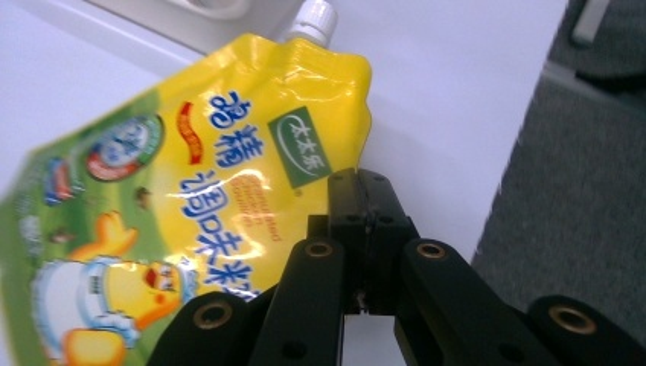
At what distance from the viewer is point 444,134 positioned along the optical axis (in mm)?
232

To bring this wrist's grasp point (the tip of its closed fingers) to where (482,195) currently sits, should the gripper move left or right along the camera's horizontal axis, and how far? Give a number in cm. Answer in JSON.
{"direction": "right", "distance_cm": 9.5}

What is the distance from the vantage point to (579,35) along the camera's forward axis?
3.765 ft

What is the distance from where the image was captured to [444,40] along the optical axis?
27.2 centimetres

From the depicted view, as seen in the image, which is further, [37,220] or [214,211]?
[37,220]

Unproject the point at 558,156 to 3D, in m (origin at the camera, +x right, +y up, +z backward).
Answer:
(0.746, 0.082, -1.039)

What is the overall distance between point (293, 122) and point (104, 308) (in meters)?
0.115

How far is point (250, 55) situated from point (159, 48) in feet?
0.432

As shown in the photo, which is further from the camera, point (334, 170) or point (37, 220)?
point (37, 220)

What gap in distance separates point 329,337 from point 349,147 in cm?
10.0

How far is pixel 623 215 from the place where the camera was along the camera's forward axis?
0.970 metres

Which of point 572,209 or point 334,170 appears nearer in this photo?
point 334,170

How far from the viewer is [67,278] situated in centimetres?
14.7

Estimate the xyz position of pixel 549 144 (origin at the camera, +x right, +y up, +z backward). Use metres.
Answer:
(0.729, 0.123, -1.056)

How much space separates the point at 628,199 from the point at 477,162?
112.2 centimetres

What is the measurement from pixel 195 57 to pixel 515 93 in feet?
0.805

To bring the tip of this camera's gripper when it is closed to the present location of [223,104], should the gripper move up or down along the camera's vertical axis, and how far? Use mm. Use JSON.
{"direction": "up", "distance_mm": 44}

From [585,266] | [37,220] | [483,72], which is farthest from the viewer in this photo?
[585,266]

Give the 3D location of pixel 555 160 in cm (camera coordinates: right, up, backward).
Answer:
(73.1, 6.8, -103.1)

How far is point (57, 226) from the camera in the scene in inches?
6.09

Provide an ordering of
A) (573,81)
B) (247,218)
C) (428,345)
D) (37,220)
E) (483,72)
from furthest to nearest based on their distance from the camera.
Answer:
(573,81)
(483,72)
(37,220)
(247,218)
(428,345)

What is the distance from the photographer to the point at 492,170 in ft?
0.730

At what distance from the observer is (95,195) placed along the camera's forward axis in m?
0.155

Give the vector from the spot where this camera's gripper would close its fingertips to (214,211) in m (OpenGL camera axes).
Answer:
(-0.054, -0.005, -0.025)

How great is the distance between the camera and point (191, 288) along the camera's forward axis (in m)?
0.127

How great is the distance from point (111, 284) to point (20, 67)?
20.3 cm

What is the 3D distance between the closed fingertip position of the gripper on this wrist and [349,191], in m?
0.013
